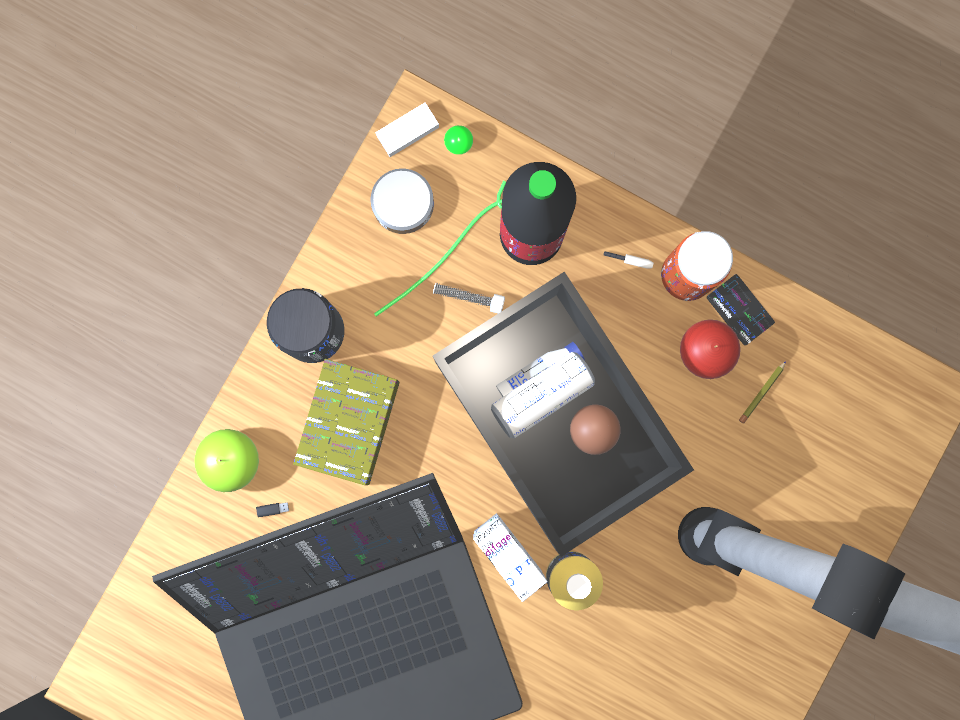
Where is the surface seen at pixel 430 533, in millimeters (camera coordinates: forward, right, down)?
(1608, -64, 224)

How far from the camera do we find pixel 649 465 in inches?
66.25

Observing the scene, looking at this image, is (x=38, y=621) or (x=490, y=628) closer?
(x=490, y=628)

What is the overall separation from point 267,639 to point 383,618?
6.17 inches

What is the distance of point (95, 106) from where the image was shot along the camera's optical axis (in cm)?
252.2

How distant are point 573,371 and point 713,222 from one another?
1005 mm

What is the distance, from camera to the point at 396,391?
168.4cm

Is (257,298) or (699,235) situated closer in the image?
(699,235)

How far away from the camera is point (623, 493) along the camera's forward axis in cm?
168.0

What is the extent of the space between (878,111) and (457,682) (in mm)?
1523

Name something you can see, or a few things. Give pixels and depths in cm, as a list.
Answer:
- box (346, 422): 163.0 cm
- pencil (762, 393): 168.5 cm

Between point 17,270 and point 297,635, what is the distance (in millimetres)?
1212

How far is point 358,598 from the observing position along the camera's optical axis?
166.0 cm

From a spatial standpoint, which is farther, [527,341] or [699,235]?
[527,341]

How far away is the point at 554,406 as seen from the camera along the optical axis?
160.8cm

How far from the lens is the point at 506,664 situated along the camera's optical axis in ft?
5.422

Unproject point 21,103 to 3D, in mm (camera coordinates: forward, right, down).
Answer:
(2522, -929, -520)

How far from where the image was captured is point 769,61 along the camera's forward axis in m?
2.527
